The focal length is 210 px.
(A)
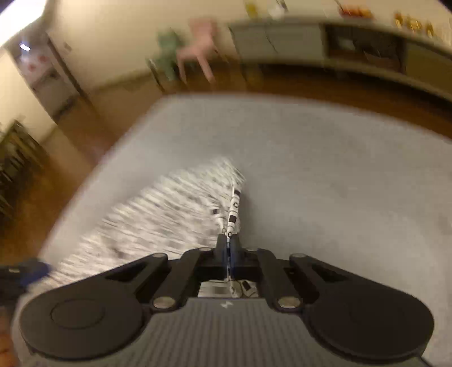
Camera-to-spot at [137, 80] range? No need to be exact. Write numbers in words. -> Two hundred forty-two centimetres.
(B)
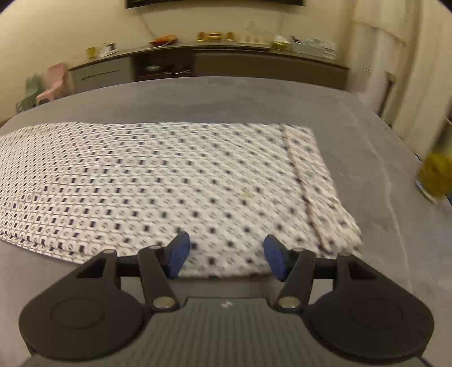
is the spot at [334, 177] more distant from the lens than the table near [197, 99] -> No.
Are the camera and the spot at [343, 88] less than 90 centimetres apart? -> No.
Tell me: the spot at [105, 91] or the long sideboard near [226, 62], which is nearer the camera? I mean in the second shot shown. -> The spot at [105, 91].
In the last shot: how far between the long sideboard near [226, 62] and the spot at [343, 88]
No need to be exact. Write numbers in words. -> Ninety-six centimetres.
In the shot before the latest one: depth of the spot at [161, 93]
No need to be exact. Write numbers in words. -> One hundred seventy-six centimetres.
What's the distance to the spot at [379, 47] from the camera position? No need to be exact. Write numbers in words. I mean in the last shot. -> Ninety-nine centimetres.
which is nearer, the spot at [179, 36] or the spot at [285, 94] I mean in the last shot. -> The spot at [285, 94].
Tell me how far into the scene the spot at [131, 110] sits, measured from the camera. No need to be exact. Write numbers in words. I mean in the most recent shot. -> Forty centimetres.
